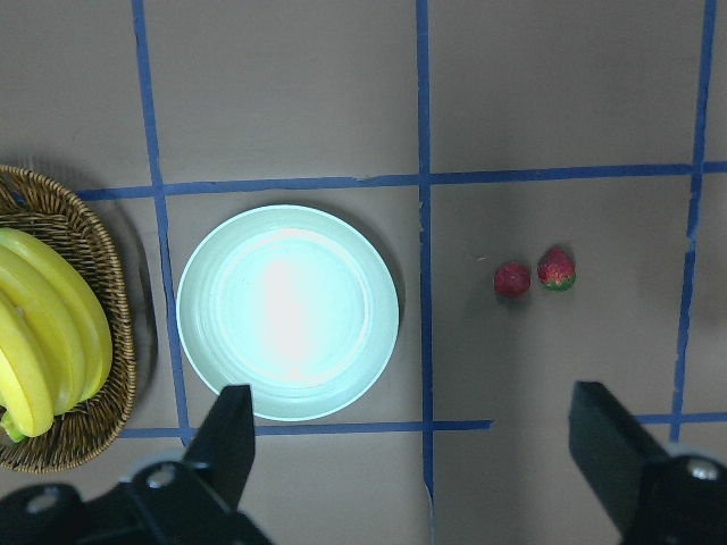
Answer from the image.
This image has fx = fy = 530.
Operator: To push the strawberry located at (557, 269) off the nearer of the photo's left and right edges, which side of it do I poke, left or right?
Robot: Left.
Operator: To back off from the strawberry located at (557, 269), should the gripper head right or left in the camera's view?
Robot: Left.
